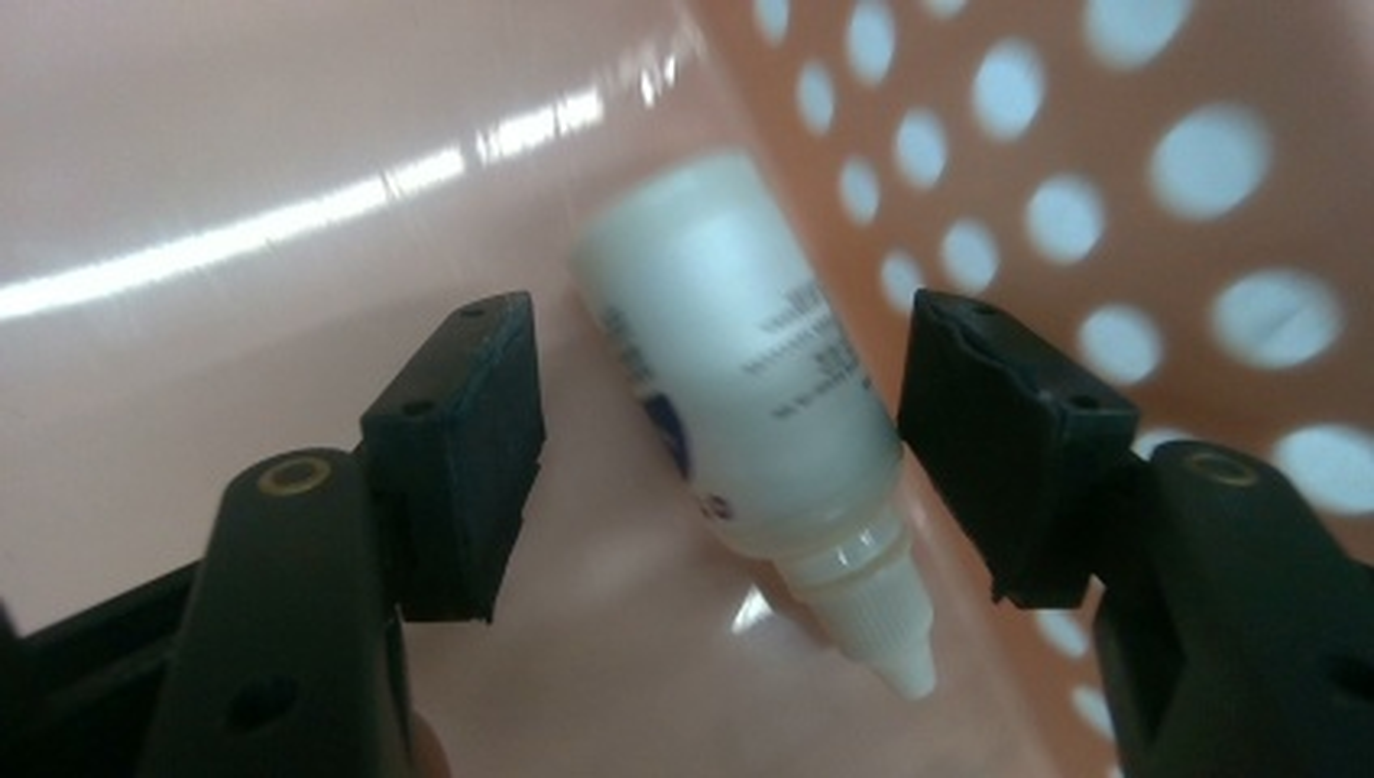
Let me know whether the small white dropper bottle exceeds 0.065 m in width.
No
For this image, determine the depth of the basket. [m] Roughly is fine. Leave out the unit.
0.07
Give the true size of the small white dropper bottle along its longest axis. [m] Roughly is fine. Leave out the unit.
0.08
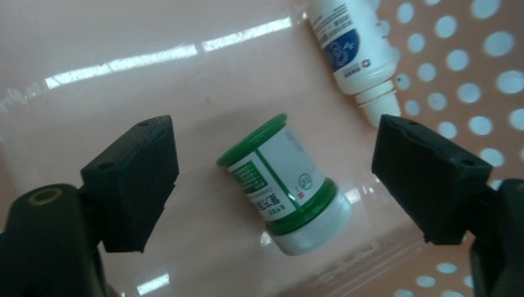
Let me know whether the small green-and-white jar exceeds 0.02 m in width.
Yes
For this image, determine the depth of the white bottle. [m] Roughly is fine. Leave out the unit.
0.13
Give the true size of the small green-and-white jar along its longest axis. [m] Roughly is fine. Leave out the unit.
0.05
